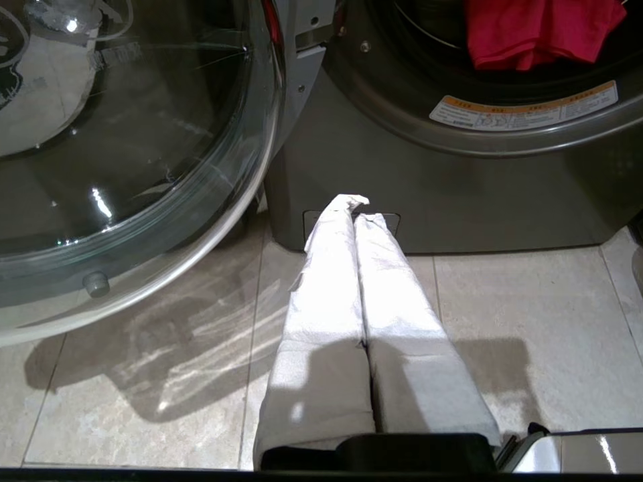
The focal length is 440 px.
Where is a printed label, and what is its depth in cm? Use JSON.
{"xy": [456, 112], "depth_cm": 59.8}
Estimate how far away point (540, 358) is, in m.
0.755
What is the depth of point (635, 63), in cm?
54.7
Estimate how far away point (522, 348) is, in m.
0.765
